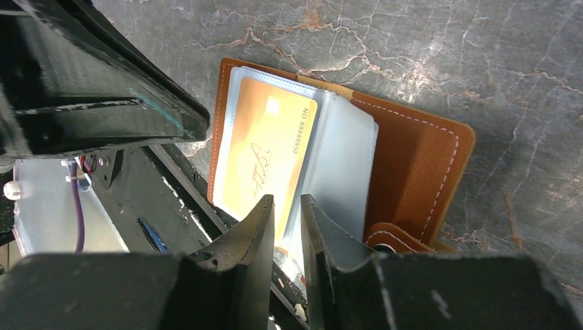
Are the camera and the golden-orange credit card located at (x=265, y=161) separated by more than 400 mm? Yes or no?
no
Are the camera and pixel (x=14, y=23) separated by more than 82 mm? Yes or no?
yes
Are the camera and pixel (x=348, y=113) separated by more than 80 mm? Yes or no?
yes
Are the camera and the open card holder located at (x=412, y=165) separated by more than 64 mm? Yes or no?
yes
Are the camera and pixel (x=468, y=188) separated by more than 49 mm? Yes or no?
yes
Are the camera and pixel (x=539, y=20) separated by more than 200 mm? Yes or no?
no
